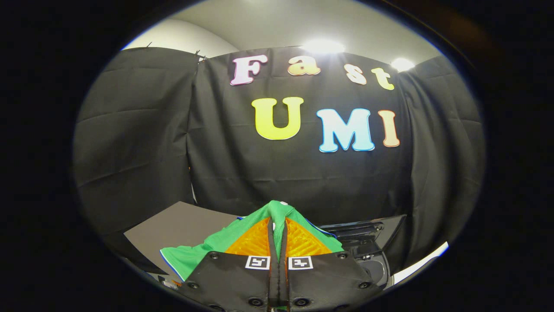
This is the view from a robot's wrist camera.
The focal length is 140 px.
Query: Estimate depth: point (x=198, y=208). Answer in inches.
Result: Approx. 14.8in
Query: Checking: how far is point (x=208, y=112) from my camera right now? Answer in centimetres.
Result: Approx. 79.0cm
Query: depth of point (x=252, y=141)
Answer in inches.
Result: Approx. 33.8in
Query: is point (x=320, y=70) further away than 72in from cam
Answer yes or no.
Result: No
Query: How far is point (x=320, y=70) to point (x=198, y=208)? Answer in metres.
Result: Approx. 1.137m
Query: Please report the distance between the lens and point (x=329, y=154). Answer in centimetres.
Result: Approx. 81.3cm
